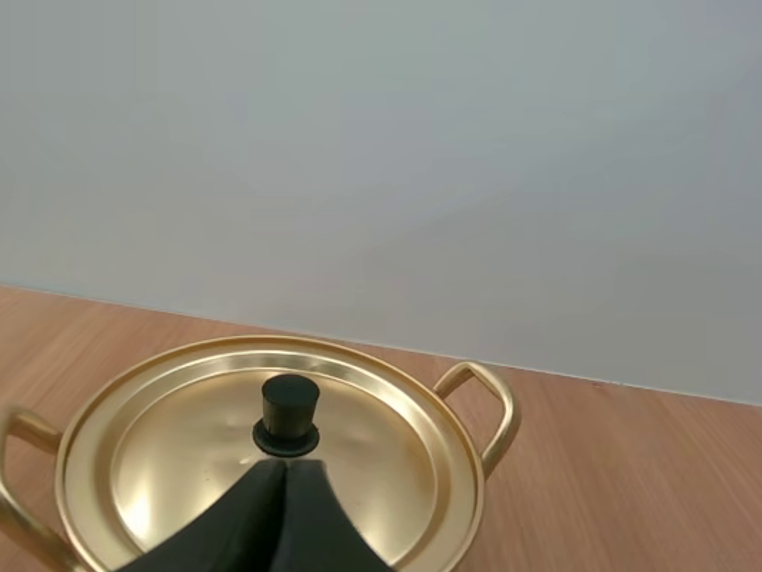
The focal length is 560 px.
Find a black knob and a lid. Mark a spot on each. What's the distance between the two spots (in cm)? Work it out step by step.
Black knob: at (285, 432), depth ≈ 21.4 cm
Lid: at (166, 436), depth ≈ 22.6 cm
Offset in the image plane ≈ 5.0 cm
Depth offset = 22.6 - 21.4 = 1.2 cm
Distance = sqrt(offset in the image plane^2 + depth offset^2) = sqrt(5.0^2 + 1.2^2) = 5.1 cm
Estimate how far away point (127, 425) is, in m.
0.231
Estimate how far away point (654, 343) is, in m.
0.431
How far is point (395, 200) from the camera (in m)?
0.384
